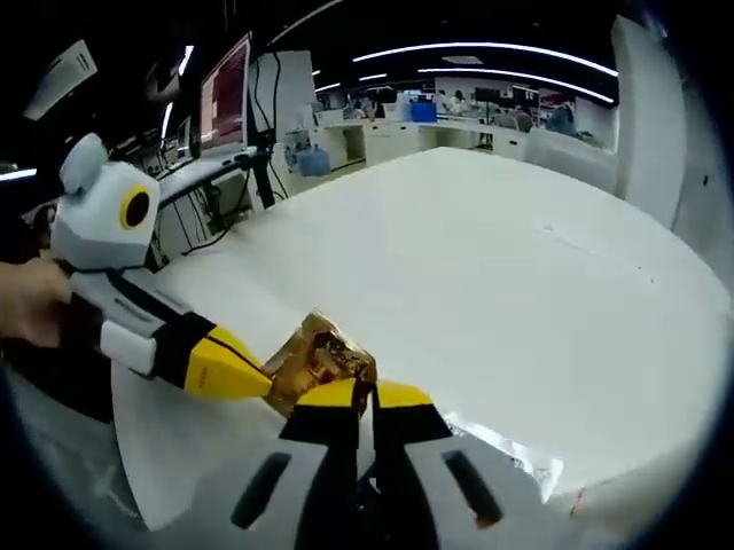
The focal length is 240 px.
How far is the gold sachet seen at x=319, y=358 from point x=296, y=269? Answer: roughly 171 mm
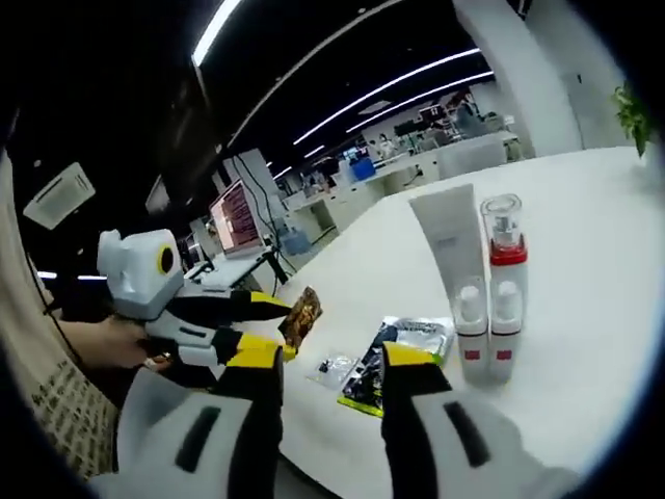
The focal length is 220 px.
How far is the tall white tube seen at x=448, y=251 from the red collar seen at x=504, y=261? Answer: roughly 55 mm
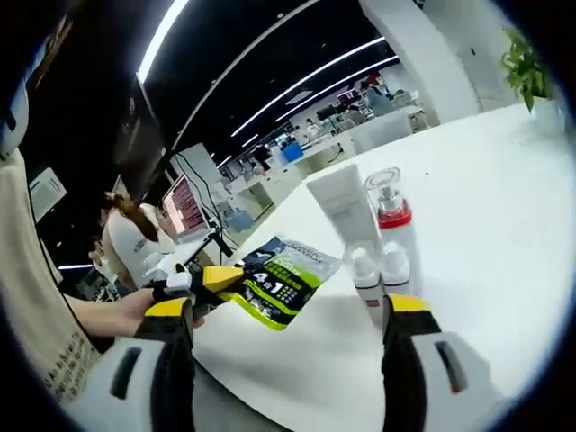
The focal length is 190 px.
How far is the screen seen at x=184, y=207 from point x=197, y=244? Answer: roughly 180 mm
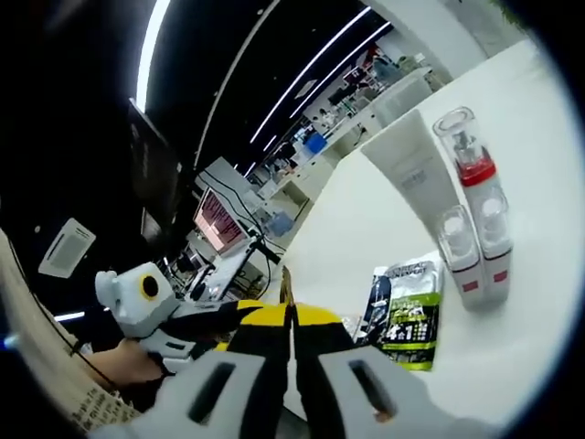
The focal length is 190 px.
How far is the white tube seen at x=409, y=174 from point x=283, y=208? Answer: roughly 3834 mm
